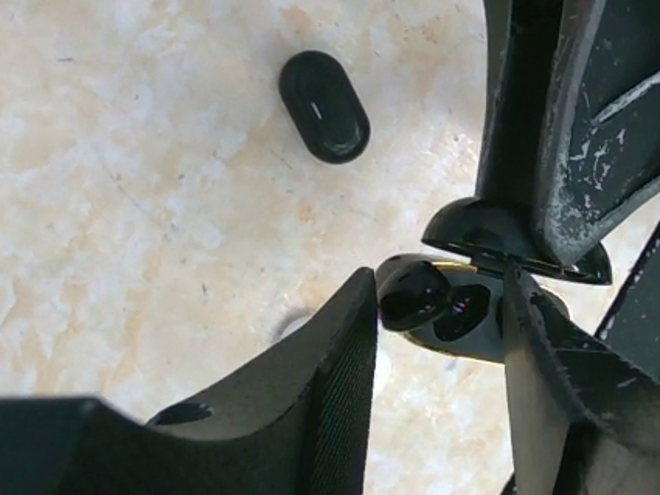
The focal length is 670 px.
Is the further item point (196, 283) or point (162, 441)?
point (196, 283)

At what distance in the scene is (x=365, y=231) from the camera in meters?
0.411

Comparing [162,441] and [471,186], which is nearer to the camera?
[162,441]

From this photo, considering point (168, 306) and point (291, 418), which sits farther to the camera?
point (168, 306)

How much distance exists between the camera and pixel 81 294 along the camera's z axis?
0.388 metres

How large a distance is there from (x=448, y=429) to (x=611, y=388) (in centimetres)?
36.4

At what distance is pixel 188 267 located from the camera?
1.299 feet

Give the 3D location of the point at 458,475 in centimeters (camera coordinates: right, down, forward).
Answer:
(8.3, 14.6, 43.2)

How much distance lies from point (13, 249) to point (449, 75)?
264 mm

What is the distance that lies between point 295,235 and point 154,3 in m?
0.151

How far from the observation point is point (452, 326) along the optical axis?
16.2 cm

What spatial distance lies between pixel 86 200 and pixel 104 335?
7.4 cm

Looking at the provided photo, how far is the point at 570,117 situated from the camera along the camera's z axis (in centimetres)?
15.0

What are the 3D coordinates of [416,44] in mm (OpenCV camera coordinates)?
(54, -126, 407)

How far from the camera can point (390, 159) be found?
41.0 cm

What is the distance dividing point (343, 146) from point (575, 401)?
316mm

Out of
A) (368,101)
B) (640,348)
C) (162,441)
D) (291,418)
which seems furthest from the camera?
(640,348)

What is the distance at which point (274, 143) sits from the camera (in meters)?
0.398

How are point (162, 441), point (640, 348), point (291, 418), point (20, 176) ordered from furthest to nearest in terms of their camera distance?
point (640, 348) > point (20, 176) > point (291, 418) > point (162, 441)

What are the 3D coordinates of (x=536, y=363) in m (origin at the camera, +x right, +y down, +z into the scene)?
(0.029, 0.016, 0.091)

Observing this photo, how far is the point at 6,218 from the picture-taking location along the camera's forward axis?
1.245 feet

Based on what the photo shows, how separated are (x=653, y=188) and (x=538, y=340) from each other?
7.5 centimetres

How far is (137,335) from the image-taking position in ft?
1.293
